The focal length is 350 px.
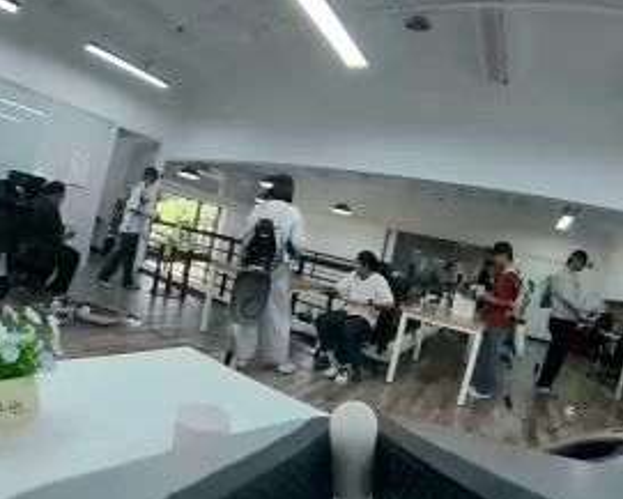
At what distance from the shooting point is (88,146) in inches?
184.56

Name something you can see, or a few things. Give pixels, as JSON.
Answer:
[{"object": "cup", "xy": [203, 431]}]

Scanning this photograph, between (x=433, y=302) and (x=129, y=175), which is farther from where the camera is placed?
(x=129, y=175)

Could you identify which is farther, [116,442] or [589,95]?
[589,95]

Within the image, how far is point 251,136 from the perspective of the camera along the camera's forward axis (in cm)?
483.0

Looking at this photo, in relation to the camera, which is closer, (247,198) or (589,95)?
(589,95)

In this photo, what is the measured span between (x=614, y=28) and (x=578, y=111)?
3.155 ft

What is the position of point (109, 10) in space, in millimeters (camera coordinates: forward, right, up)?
(3663, -2640, 3023)

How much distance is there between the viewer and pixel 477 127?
331.6cm

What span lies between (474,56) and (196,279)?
466.1 centimetres

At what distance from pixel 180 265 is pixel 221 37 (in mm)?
3284

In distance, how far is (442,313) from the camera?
3170mm

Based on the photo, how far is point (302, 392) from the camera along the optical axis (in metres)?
2.55

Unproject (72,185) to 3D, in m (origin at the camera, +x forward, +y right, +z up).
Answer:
(4.565, -3.477, 0.925)

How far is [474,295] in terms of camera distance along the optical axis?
328.3cm

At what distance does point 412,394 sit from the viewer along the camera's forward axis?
2.87 m

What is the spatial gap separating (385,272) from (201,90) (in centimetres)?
436.8

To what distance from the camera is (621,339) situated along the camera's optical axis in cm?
386.2
